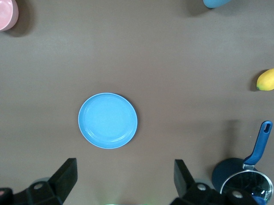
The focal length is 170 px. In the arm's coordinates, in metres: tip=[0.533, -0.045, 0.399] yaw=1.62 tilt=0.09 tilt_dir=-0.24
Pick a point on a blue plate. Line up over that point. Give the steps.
Blue plate: pixel (107, 121)
Where the gripper would land: (136, 96)
Offset right in the image ≈ -0.101 m
Offset up in the image ≈ -0.085 m
Image right, in the arm's axes = (cos(yaw), sin(yaw)) = (cos(1.62), sin(1.62)) = (-0.049, 0.999)
Image up, in the arm's axes = (-sin(yaw), cos(yaw)) = (-0.999, -0.049)
Move = offset right × image right + offset up × image up = -0.101 × (-0.049, 0.999) + (-0.085) × (-0.999, -0.049) = (0.090, -0.097) m
Goal = tip + move = (0.533, -0.045) + (0.090, -0.097) = (0.623, -0.142) m
Length of the move = √(0.090² + (-0.097)²) = 0.132 m
Lined up before the move (within 0.02 m)? 0.132 ≥ 0.02, so no
